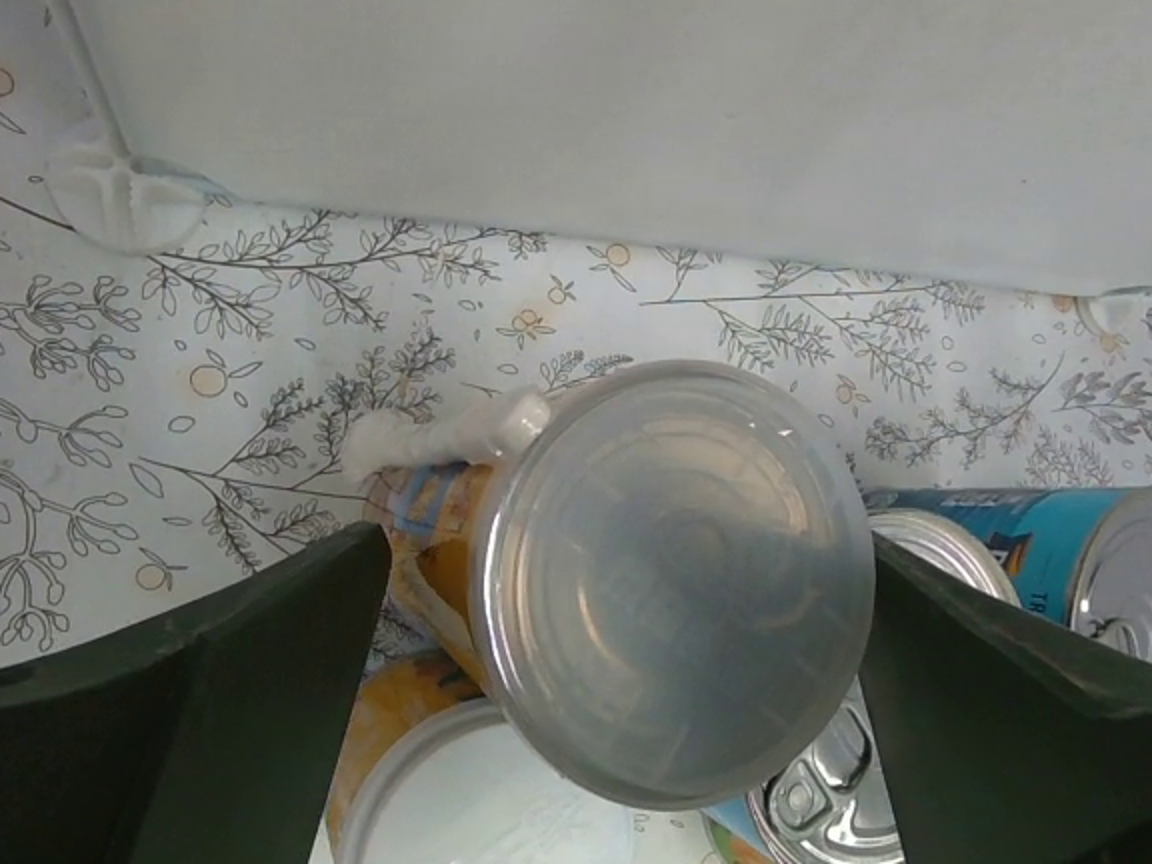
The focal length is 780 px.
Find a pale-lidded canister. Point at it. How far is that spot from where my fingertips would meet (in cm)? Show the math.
Where the fingertips would meet: pixel (603, 548), depth ≈ 14.9 cm
Pale-lidded canister: pixel (669, 581), depth ≈ 11.4 cm
Ahead = object depth - fingertip depth = 11.4 - 14.9 = -3.5 cm
Right of the fingertips ≈ 1.1 cm
Down from the fingertips ≈ 0.0 cm
Straight-line distance = √(ahead² + right² + down²) = √((-3.5)² + 1.1² + 0.0²) = 3.7 cm
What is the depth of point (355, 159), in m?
0.190
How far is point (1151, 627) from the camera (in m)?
0.215
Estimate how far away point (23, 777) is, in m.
0.063
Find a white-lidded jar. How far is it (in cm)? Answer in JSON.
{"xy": [479, 851], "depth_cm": 16.5}
